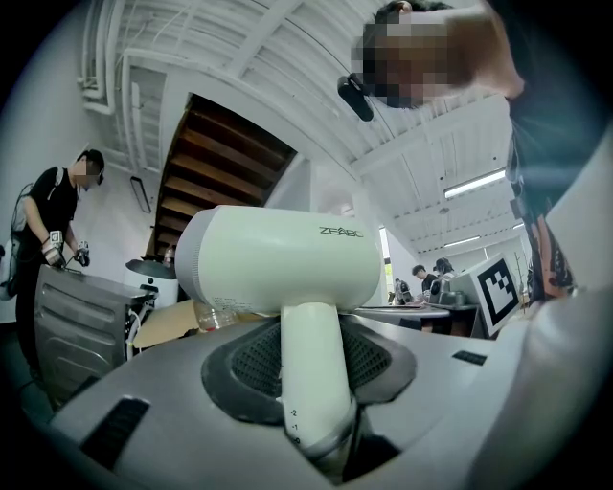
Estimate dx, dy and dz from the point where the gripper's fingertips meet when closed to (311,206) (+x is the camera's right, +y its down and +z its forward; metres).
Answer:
(0.031, -0.395, 1.175)

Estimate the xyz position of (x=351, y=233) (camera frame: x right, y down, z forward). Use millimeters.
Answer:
(30, -7, 95)

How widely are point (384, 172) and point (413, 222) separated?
1.59 meters

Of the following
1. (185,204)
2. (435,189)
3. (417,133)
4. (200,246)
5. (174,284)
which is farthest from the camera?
(435,189)

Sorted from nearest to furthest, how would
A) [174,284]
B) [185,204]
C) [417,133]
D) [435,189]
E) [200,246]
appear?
1. [200,246]
2. [174,284]
3. [417,133]
4. [185,204]
5. [435,189]

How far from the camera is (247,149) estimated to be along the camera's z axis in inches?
53.28

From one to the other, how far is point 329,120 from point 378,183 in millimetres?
1244

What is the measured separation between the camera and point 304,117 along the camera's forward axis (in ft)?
3.76

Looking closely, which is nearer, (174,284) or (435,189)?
(174,284)

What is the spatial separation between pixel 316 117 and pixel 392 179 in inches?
56.98

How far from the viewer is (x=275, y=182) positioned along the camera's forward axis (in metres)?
1.66

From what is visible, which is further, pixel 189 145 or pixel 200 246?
pixel 189 145

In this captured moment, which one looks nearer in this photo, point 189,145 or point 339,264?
point 339,264

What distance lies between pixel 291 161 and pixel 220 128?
2.745ft

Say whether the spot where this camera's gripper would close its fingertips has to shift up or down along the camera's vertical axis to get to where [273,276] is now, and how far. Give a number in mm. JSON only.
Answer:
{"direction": "up", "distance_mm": 36}

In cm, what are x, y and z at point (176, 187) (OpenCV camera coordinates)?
(-145.8, -63.4, 122.6)

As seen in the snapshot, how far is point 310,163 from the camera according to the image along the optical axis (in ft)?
4.81

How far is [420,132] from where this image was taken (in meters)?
1.09

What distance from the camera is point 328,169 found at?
1.59 m

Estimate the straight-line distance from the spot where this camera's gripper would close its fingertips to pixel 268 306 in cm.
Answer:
4.3

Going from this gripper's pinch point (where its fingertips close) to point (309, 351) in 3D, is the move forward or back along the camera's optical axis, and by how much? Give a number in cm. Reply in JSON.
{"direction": "back", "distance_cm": 4.4}

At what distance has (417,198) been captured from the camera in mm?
2251

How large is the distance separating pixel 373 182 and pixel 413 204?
115.9cm

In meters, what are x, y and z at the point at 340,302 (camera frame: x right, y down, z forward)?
(0.022, 0.040, 0.091)

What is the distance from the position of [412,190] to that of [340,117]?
1779mm

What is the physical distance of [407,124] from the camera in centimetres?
113.8

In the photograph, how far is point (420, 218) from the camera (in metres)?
2.58
